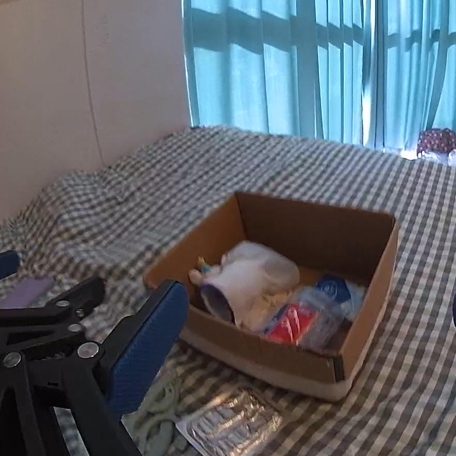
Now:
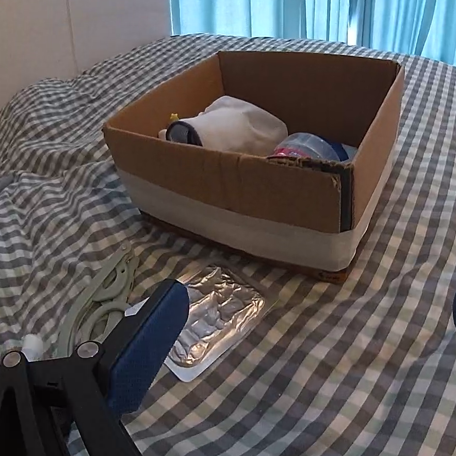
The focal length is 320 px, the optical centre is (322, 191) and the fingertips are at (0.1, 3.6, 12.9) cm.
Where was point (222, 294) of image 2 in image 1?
[250, 413]
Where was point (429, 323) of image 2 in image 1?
[404, 438]
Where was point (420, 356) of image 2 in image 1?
out of view
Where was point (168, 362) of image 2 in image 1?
out of view
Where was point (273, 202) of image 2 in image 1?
[286, 365]
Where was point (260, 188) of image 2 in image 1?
[276, 355]
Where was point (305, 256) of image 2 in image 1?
[311, 390]
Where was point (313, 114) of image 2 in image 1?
[323, 252]
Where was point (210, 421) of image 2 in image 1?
out of view
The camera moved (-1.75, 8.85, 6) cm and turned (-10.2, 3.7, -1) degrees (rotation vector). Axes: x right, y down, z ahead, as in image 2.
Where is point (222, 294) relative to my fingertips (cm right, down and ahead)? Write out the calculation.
In image 1: (250, 413)
Lens distortion: too large to triangulate
Estimated depth ~ 20.9 cm
Right of the camera ~ -7.0 cm
Down from the camera ~ 7.2 cm
Offset = (right, down, depth) - fingertips = (-7.0, 7.2, 20.9) - (0.1, 3.6, 12.9) = (-7.1, 3.6, 8.0) cm
Would closing now pinch that exact spot? no
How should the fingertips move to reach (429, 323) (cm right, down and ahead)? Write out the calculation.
In image 1: (404, 438)
Lens distortion: too large to triangulate
Estimated depth ~ 19.0 cm
Right of the camera ~ 7.1 cm
Down from the camera ~ 8.7 cm
Offset = (right, down, depth) - fingertips = (7.1, 8.7, 19.0) - (0.1, 3.6, 12.9) = (7.0, 5.1, 6.1) cm
Would closing now pinch that exact spot? no
